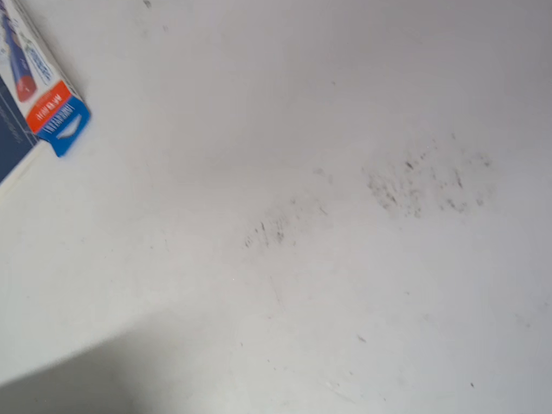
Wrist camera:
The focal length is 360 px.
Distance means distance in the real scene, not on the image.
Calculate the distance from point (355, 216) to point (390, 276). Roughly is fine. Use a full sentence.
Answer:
The vector from point (355, 216) to point (390, 276) has a length of 0.04 metres.
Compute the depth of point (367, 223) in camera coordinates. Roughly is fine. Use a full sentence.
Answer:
The camera is separated from point (367, 223) by 0.26 metres.
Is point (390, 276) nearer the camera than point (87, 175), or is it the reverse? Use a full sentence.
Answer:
Of point (390, 276) and point (87, 175), the one in front from the camera's view is point (390, 276).
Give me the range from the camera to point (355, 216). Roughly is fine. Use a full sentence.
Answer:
Measured from the camera, point (355, 216) is 0.27 metres away.
